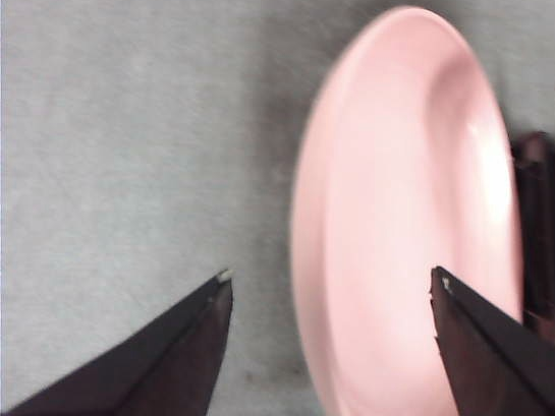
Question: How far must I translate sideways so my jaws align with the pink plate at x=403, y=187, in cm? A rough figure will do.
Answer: right: 4

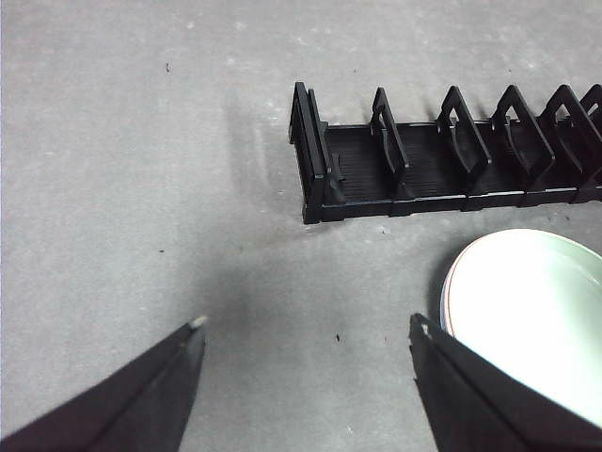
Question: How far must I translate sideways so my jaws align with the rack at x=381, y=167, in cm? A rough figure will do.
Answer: right: 8

